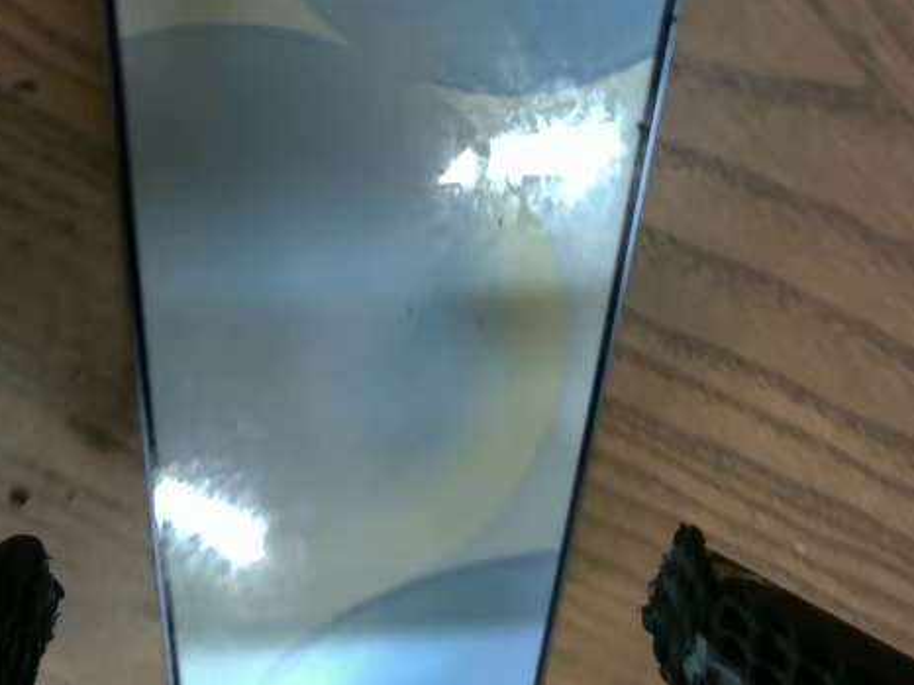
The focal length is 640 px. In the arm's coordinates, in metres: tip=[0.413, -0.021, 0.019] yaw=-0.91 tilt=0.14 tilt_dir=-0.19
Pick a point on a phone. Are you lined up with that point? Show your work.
Phone: at (387, 144)
Spot straight below the gripper: (348, 505)
Offset right in the picture ≈ 0.005 m
Offset up in the picture ≈ 0.061 m
Picture right, in the arm's axes = (cos(yaw), sin(yaw)) = (cos(-0.91), sin(-0.91)) = (0.614, -0.790)
Picture up, in the arm's axes = (-sin(yaw), cos(yaw)) = (0.790, 0.614)
Move = offset right × picture right + offset up × picture up = 0.005 × (0.614, -0.790) + 0.061 × (0.790, 0.614) = (0.051, 0.034) m
Target = tip + move = (0.413, -0.021) + (0.051, 0.034) = (0.464, 0.013) m
Distance to move = √(0.051² + 0.034²) = 0.061 m
Lined up (within 0.02 m)? 0.061 ≥ 0.02, so no
